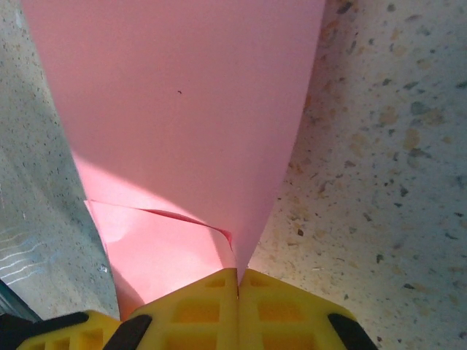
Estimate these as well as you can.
| forward distance from the fingertips along the approach axis to the pink paper at x=179, y=95 (cm) | 3.4 |
| TCP correction for the pink paper at x=179, y=95 (cm; count right and up as positive) | (-2.1, +5.4) |
